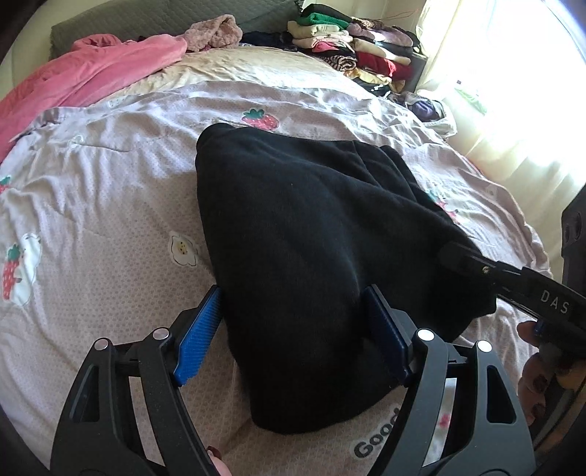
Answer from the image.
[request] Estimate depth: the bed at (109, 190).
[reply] About 18.1 cm
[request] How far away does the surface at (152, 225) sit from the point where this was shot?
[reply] About 17.2 cm
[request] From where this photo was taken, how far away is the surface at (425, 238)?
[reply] About 13.9 cm
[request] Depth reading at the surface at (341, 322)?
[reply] About 9.9 cm
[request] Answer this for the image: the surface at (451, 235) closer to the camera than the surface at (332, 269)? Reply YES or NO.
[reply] NO
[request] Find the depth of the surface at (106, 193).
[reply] About 17.9 cm
